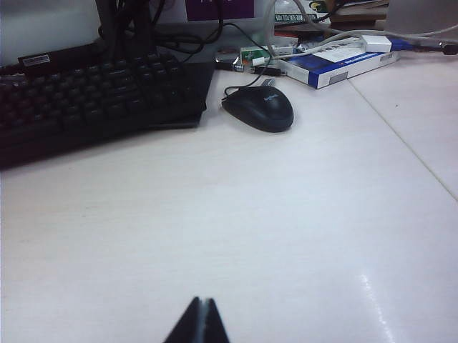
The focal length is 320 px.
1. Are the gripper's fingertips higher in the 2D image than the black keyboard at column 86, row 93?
No.
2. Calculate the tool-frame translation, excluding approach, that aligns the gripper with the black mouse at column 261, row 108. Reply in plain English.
The in-plane displacement from the gripper axis to the black mouse at column 261, row 108 amounts to 3.8 cm right and 4.3 cm down.
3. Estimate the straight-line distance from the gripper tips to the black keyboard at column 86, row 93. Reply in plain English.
The straight-line distance between the gripper tips and the black keyboard at column 86, row 93 is 37.9 cm.
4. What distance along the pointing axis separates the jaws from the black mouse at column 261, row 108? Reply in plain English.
The approach-axis offset between the TCP and the black mouse at column 261, row 108 is 31.5 cm.
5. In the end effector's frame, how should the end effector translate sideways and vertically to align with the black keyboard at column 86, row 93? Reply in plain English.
In the gripper frame, pointing the fingers straight at the black keyboard at column 86, row 93 calls for a shift of 17.7 cm left and 3.1 cm down.
